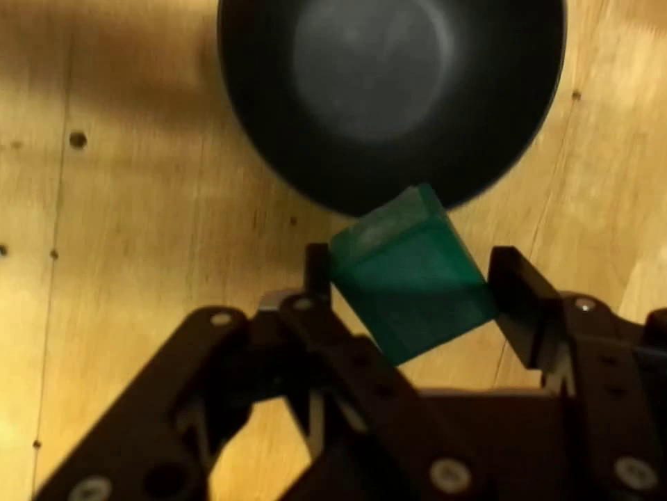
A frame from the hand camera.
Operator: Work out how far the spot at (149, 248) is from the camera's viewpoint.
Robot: 0.330 m.
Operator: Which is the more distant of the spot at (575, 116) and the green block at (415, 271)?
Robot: The spot at (575, 116).
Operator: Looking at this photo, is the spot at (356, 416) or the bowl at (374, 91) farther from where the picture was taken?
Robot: The bowl at (374, 91).
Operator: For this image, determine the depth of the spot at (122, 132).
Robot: 0.315 m.
